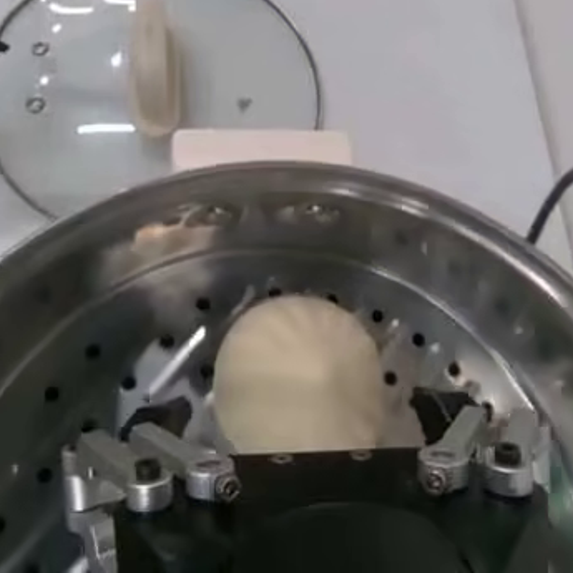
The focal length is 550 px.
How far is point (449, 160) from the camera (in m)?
0.48
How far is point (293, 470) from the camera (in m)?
0.13
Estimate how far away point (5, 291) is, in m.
0.18
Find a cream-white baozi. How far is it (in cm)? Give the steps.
Pixel: (298, 374)
Endpoints: (212, 377), (383, 369)
Size in the image = √((383 − 212)² + (377 − 369)²) = 171 px
Physical size ≈ 7.0 cm
Depth = focal length × physical size ÷ size in the image = 550 × 7.0 ÷ 171 = 22.5 cm
